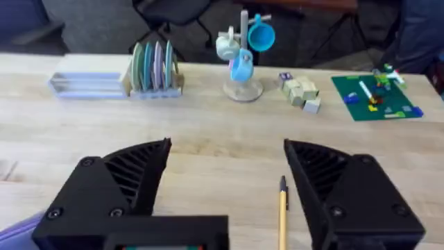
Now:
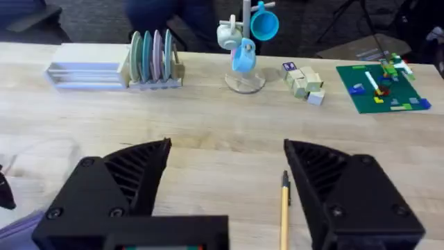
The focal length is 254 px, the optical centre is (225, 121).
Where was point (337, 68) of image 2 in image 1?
[332, 78]
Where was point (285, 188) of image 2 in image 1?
[283, 193]
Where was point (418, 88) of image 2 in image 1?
[411, 97]
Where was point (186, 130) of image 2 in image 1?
[186, 137]
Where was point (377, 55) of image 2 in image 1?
[370, 68]
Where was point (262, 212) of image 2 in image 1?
[261, 216]
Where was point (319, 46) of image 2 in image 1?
[315, 60]
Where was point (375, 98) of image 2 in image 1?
[369, 106]
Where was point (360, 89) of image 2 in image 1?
[354, 98]
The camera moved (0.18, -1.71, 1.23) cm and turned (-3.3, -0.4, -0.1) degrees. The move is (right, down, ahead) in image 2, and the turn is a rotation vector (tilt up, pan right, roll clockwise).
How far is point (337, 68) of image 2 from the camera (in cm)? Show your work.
Match in image 1: (332, 78)
Lens distortion: small
With the camera's turn undone = (332, 78) rotated by (3.3, 0.4, 0.1) degrees = (335, 63)
Disparity in y = 63 - 68 = -5 px, too small to triangulate
Estimated depth: about 66.7 cm
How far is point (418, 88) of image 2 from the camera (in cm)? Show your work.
Match in image 1: (411, 97)
Lens distortion: small
With the camera's turn undone = (411, 97) rotated by (3.3, 0.4, 0.1) degrees = (415, 82)
Disparity in y = 82 - 88 = -6 px, too small to triangulate
Estimated depth: about 62.0 cm
